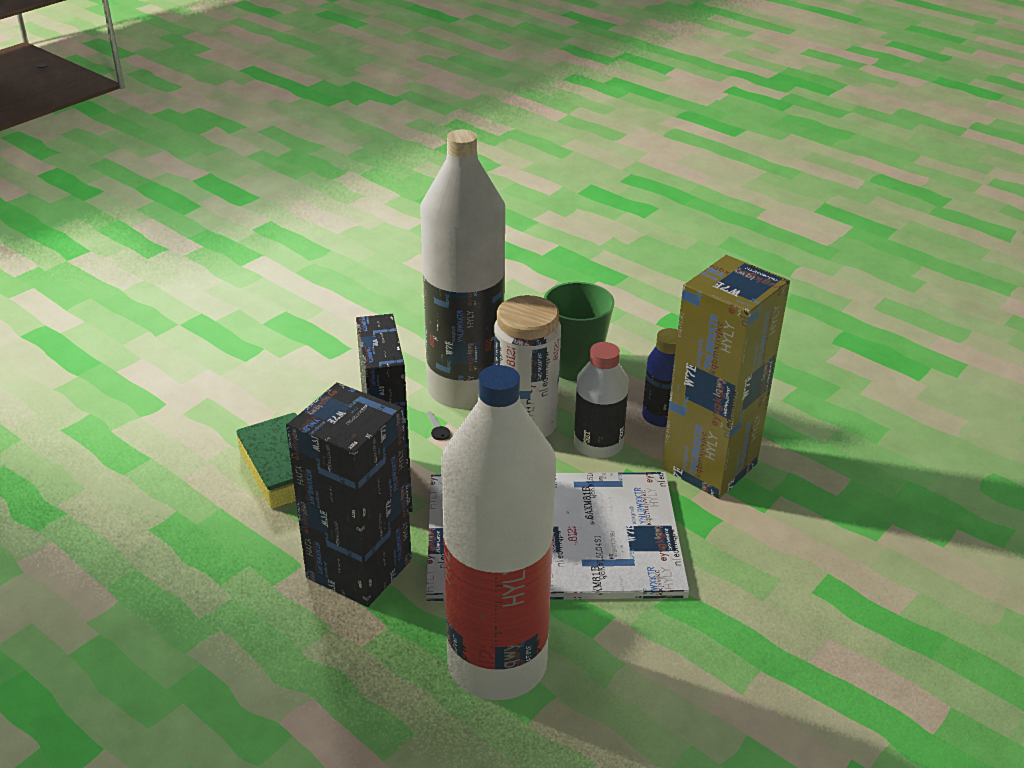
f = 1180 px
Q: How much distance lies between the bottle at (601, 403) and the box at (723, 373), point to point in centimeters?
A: 14.5 cm.
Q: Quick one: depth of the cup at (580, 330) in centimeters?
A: 131.8 cm.
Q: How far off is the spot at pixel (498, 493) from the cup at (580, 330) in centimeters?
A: 47.8 cm.
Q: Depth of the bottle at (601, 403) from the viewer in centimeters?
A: 122.1 cm.
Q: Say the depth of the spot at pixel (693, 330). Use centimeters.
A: 113.1 cm.
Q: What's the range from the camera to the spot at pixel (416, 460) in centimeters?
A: 125.8 cm.
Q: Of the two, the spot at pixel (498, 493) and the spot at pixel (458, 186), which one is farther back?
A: The spot at pixel (458, 186).
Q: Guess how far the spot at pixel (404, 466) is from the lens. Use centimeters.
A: 106.5 cm.
